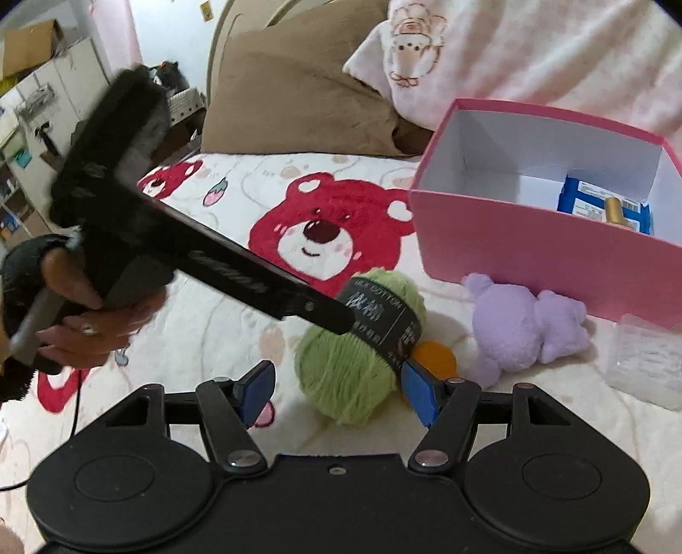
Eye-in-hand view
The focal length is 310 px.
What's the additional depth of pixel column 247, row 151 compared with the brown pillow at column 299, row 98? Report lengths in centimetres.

About 12.5 cm

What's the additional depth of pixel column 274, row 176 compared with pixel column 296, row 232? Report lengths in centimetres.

About 11.7 cm

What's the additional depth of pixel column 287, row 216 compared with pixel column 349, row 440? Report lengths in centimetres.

About 20.8 cm

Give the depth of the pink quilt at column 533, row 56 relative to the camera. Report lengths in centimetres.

About 25.2 cm

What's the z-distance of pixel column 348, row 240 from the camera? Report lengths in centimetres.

About 36.3 cm

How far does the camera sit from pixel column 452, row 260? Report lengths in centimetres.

About 26.2 cm

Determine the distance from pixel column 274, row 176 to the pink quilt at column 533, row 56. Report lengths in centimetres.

About 45.2 cm

